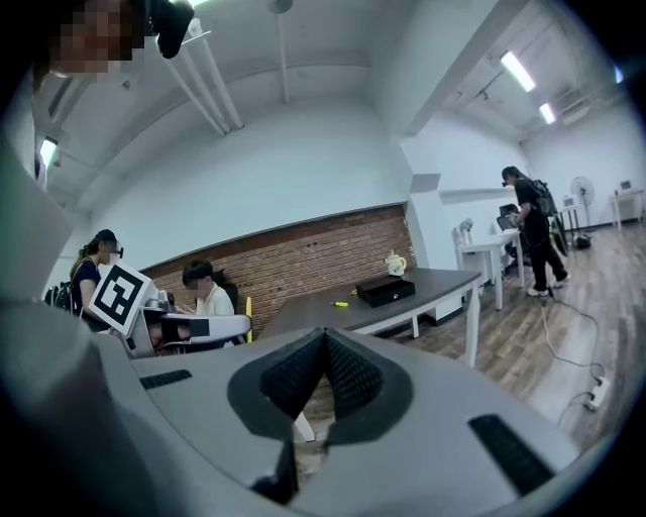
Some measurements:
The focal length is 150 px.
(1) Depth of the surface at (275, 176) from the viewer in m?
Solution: It's 1.36 m away.
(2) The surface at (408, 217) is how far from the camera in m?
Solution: Close to 1.53 m.
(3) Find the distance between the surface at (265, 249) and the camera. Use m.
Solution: I'd say 1.45 m.
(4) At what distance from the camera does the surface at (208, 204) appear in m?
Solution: I'd say 1.30 m.
